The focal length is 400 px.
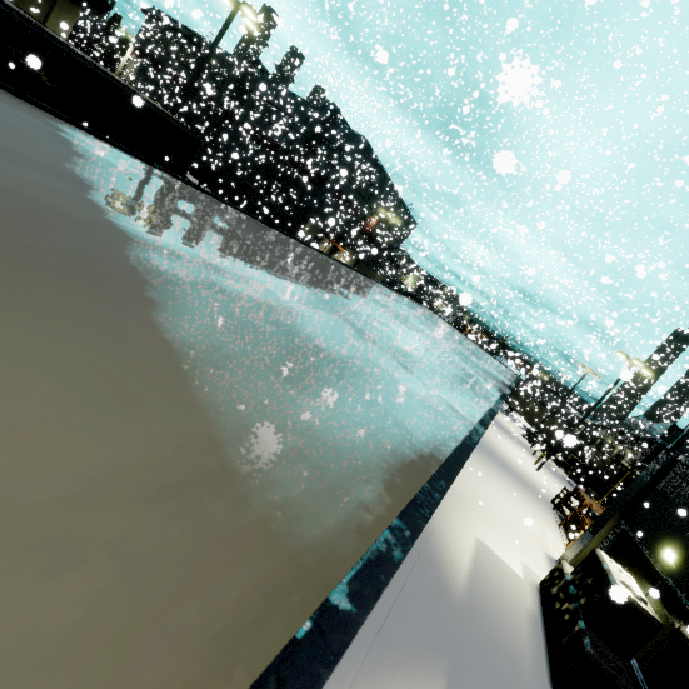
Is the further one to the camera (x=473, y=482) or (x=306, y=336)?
(x=473, y=482)

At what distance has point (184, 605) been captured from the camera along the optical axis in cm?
44

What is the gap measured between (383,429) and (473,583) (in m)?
8.82

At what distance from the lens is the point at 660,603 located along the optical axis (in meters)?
8.04

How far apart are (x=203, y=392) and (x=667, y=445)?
5072cm

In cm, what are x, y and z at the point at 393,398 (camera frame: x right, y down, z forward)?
(20, 21, 158)

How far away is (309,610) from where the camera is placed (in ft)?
1.74

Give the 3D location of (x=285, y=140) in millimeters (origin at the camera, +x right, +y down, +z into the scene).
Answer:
(-6703, -23488, 46931)

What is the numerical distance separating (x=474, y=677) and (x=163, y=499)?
743 cm

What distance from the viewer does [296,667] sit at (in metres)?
0.43

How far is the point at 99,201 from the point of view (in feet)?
4.75

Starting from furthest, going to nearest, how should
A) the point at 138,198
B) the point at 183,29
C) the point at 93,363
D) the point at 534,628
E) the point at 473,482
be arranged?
1. the point at 183,29
2. the point at 473,482
3. the point at 534,628
4. the point at 138,198
5. the point at 93,363

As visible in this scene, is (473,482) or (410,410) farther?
(473,482)

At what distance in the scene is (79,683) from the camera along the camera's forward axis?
1.12 feet

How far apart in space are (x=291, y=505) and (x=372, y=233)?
5361cm

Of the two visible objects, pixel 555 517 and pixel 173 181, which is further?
pixel 555 517

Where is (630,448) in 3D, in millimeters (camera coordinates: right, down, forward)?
(32556, 11813, 43734)

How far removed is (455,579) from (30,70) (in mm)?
14269

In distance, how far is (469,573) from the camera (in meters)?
8.47

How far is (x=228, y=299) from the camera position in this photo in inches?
54.8

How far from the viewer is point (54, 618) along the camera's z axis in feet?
1.22

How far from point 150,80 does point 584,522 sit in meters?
69.9

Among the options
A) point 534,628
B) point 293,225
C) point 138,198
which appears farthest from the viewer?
point 293,225
